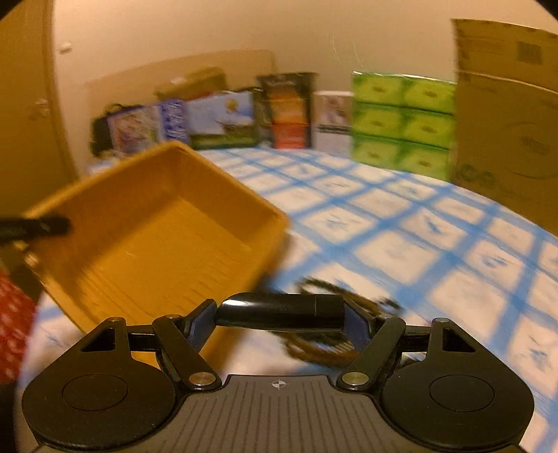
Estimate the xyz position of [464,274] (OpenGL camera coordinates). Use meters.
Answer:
(0.238, -0.043, -0.270)

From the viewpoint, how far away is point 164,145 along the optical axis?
1.016 ft

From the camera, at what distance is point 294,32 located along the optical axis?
1366 millimetres

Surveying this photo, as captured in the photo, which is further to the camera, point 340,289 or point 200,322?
point 340,289

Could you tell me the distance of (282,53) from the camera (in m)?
1.566

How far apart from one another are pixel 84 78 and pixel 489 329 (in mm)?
2041

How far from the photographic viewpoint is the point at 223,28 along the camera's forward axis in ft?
4.522

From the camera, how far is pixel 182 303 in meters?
0.259

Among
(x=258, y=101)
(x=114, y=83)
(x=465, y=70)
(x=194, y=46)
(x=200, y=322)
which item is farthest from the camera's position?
(x=194, y=46)

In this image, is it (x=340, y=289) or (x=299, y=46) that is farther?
(x=299, y=46)

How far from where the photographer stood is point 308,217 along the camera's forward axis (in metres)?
0.420

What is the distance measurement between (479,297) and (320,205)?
30.1 cm

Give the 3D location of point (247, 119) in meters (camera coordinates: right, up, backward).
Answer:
(-0.108, 0.415, -0.826)

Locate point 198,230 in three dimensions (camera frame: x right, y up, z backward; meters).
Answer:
(-0.107, 0.013, -0.337)

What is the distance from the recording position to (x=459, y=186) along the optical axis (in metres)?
0.491

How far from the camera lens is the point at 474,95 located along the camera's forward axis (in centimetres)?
36.2

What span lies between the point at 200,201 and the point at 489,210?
530mm

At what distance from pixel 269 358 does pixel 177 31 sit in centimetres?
195.9

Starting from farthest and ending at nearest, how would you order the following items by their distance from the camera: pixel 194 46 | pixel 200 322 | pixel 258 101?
pixel 194 46 → pixel 258 101 → pixel 200 322

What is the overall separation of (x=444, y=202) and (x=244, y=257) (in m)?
0.388

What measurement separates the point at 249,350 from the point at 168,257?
0.147 meters

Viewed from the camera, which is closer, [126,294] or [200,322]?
[200,322]

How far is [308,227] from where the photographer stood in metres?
0.397
